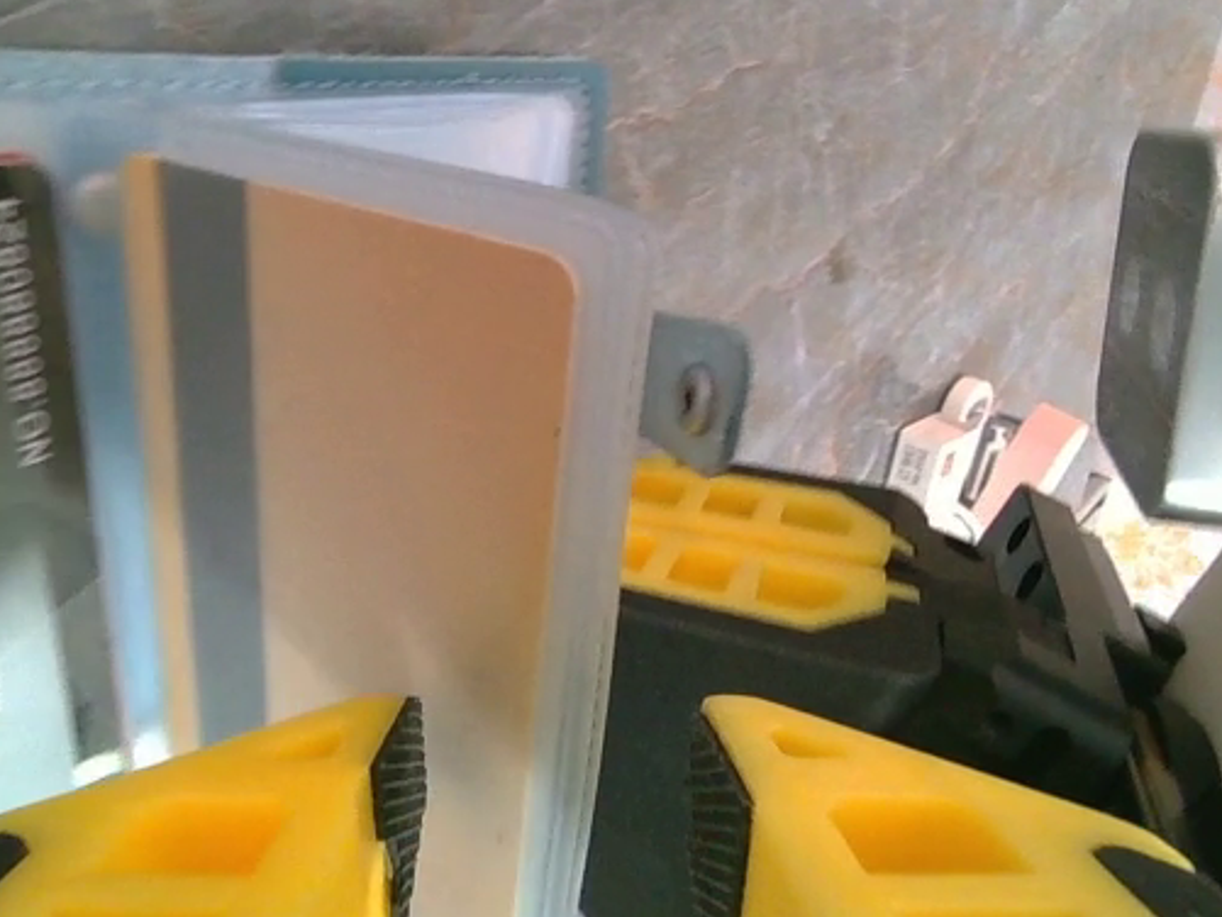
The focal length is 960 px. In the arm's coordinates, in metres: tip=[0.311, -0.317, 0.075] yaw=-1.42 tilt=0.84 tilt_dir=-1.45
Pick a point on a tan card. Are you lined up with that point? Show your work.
Tan card: at (410, 530)
Spot straight below the gripper: (224, 507)
Gap right in the image ≈ -0.008 m, after correcting for the viewing angle (in raw pixels, the point is right of the landing spot)
Gap up in the image ≈ 0.023 m, after correcting for the viewing angle (in raw pixels, the point is below the landing spot)
Image right, in the arm's axes = (cos(yaw), sin(yaw)) = (cos(-1.42), sin(-1.42)) = (0.150, -0.989)
Image up, in the arm's axes = (-sin(yaw), cos(yaw)) = (0.989, 0.150)
Move = gap right × image right + gap up × image up = -0.008 × (0.150, -0.989) + 0.023 × (0.989, 0.150) = (0.022, 0.011) m
New position = tip + move = (0.311, -0.317) + (0.022, 0.011) = (0.333, -0.306) m
Distance to move = √(0.022² + 0.011²) = 0.025 m
Lined up (within 0.02 m)? 0.025 ≥ 0.02, so no
